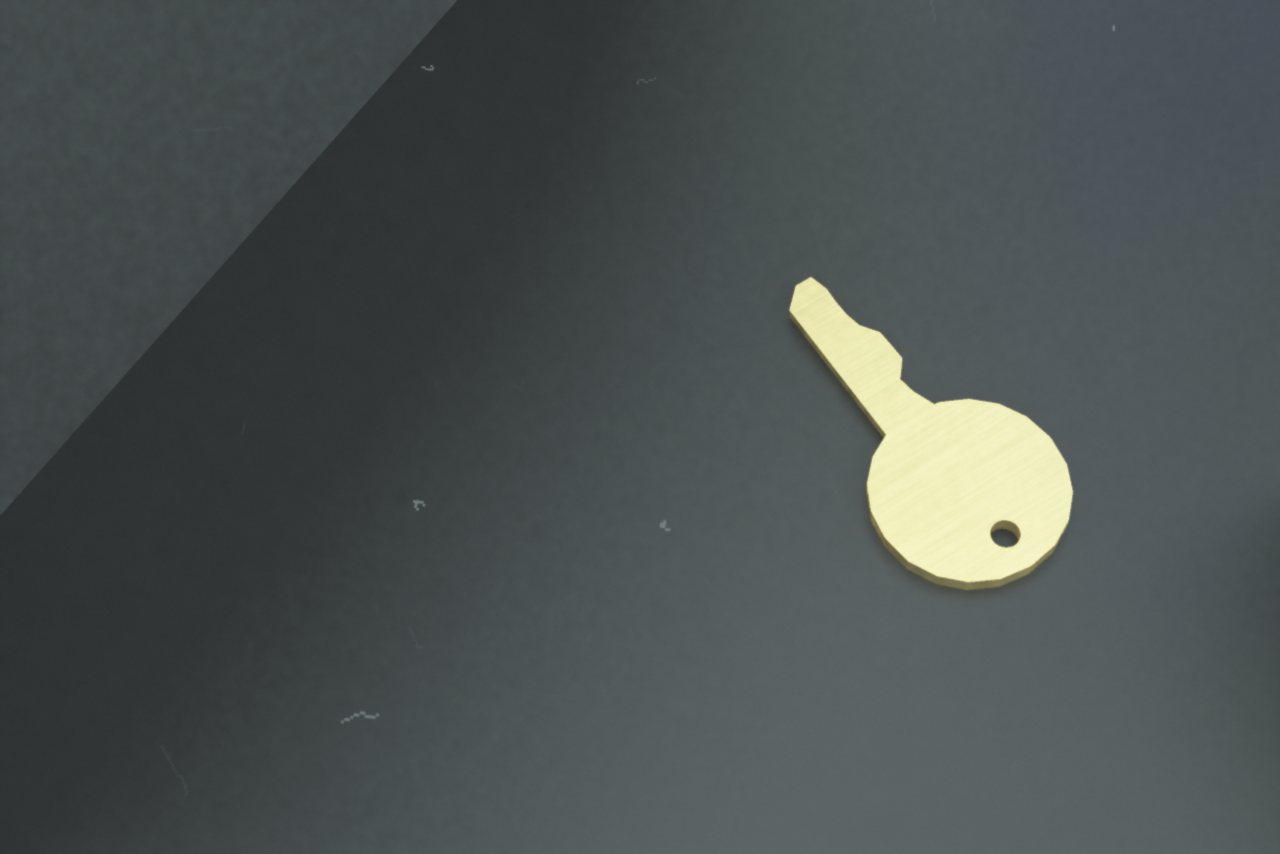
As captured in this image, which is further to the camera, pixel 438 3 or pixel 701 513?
pixel 438 3

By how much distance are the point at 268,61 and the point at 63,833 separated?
11.5cm

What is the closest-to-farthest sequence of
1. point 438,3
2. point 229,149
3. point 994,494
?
point 994,494
point 229,149
point 438,3

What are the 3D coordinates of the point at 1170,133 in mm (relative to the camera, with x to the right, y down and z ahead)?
(81, -45, 218)

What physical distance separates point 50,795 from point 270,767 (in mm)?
31

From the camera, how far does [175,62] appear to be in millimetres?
201

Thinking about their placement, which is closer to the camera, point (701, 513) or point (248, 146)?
point (701, 513)

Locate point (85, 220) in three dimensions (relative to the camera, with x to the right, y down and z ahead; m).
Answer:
(-0.078, -0.029, 0.201)

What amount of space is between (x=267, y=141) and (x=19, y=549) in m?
0.07

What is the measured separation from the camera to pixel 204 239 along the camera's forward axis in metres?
0.22

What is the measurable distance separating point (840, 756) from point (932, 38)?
0.390 feet

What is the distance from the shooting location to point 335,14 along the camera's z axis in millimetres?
225

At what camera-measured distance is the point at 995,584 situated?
0.616ft

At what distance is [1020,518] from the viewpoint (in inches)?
7.46

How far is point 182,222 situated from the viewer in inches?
8.57

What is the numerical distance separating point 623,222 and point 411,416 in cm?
4.5

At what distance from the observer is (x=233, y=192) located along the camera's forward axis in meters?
0.22

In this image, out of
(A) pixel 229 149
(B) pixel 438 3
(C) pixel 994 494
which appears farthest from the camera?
(B) pixel 438 3

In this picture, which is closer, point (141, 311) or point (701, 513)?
point (701, 513)

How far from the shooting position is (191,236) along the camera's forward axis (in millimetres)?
221

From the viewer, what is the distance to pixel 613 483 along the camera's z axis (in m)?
0.20

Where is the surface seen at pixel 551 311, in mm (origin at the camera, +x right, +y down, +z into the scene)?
(-14, -18, 218)
